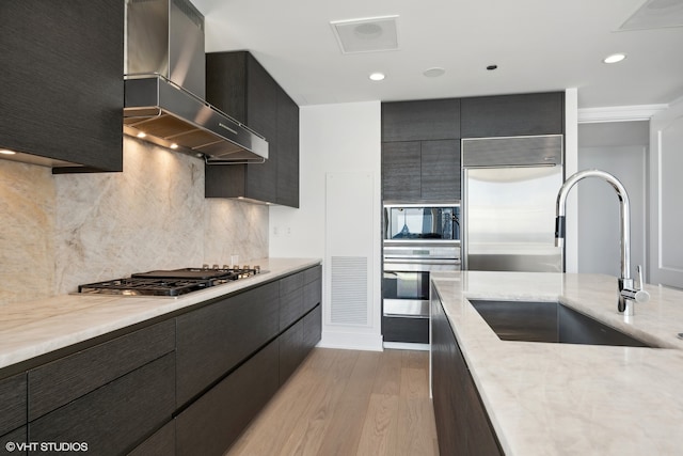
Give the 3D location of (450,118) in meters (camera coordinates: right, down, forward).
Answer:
(1.07, -1.08, 3.67)

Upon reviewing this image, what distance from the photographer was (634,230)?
4977 millimetres

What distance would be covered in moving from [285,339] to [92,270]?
4.46 ft

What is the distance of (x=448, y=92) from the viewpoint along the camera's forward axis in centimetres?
352

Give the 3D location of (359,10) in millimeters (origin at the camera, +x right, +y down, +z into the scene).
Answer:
(102, -1267, 2178)

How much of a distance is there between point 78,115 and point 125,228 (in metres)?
0.84

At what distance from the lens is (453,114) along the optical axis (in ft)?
12.0

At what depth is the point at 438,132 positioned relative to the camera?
369 cm

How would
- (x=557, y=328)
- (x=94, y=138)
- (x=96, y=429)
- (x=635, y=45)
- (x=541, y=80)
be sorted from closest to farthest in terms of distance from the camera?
(x=96, y=429) → (x=94, y=138) → (x=557, y=328) → (x=635, y=45) → (x=541, y=80)

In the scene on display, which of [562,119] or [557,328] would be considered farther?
[562,119]

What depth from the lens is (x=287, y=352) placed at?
9.09 feet

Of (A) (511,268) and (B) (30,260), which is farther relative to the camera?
(A) (511,268)

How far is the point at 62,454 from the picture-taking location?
3.29ft

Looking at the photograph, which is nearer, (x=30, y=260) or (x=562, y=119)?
(x=30, y=260)

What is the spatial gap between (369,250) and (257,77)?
6.20 ft

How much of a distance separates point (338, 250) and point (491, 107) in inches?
79.9

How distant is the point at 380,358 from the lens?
3.44 meters

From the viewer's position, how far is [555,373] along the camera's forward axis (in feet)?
2.37

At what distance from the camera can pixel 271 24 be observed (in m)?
2.34

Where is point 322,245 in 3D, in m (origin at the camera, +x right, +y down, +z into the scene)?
(-0.19, 0.18, 3.87)

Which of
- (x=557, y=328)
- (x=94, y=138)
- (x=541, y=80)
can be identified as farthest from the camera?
(x=541, y=80)

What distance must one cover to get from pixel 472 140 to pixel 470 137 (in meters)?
0.04

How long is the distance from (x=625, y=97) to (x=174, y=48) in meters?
3.96
